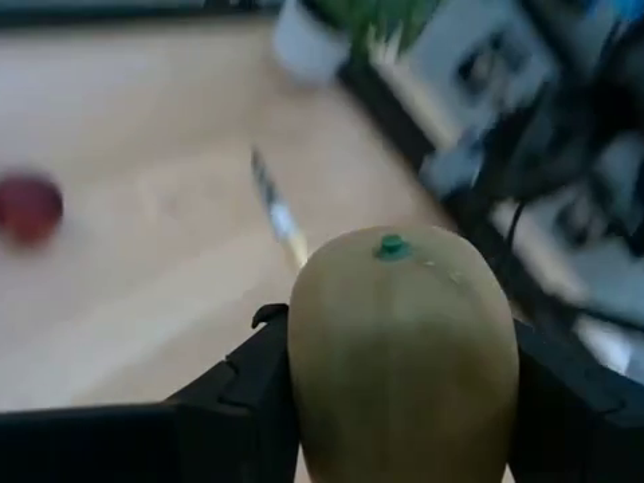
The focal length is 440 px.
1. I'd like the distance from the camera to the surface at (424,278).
3.0 in.
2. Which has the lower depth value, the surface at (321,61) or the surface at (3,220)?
The surface at (3,220).
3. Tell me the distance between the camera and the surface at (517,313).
22.1 in.
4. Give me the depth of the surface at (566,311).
20.7 in.
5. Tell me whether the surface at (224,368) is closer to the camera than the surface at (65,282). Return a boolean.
True
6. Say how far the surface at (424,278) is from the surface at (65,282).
12.8 in.
